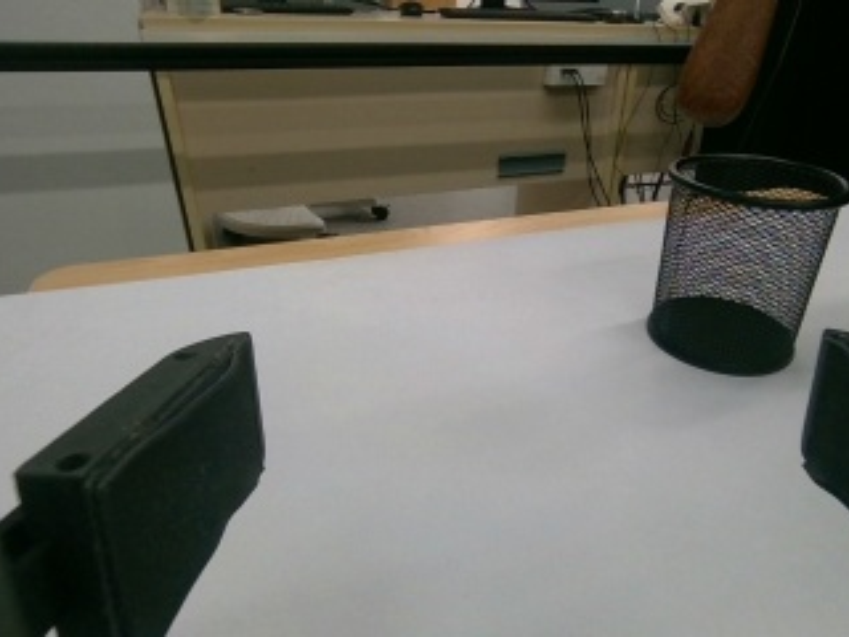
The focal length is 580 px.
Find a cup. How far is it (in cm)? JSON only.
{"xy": [757, 205], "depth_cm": 26.5}
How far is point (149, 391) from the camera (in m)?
0.072
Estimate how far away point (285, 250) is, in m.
0.489
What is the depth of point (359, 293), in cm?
38.2
